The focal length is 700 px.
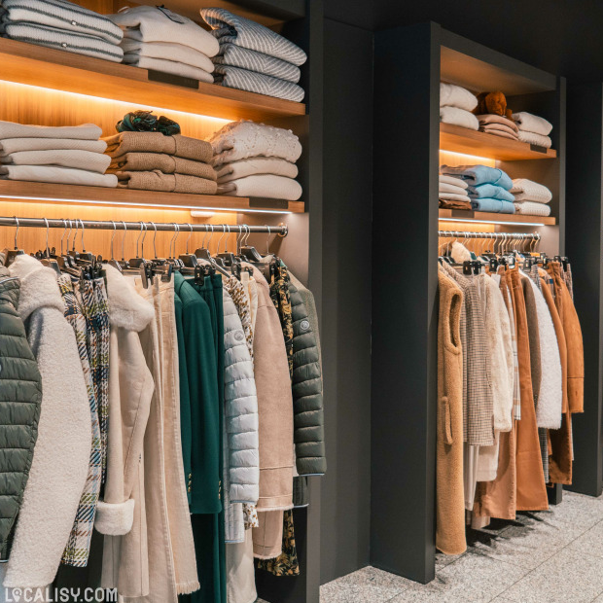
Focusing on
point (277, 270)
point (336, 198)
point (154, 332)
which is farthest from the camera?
point (336, 198)

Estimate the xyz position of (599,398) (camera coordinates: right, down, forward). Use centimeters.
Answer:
(186, 60, 439)

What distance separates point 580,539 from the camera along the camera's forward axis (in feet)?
12.1

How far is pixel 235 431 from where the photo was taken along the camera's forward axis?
2.30 metres

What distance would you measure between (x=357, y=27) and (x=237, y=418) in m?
1.96

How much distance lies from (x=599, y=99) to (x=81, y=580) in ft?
12.6

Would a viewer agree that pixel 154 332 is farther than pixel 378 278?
No

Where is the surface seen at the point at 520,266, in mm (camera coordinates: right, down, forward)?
(1210, -196, 3883)

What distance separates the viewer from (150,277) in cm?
223

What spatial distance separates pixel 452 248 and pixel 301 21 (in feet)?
4.70

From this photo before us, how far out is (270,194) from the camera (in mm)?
2666

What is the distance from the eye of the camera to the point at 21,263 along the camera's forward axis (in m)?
1.89

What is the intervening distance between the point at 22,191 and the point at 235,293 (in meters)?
0.75

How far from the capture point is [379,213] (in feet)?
10.8

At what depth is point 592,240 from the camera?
4310 mm

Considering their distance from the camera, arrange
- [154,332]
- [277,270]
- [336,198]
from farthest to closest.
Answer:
1. [336,198]
2. [277,270]
3. [154,332]

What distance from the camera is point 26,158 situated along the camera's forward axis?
2030mm

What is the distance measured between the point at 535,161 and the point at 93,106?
8.91ft

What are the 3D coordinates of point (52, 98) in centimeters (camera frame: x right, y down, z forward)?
(-86, -70, 242)

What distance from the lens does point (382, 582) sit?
320cm

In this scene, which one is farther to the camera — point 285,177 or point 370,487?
point 370,487

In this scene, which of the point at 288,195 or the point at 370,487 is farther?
the point at 370,487

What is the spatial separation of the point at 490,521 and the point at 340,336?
5.01 ft
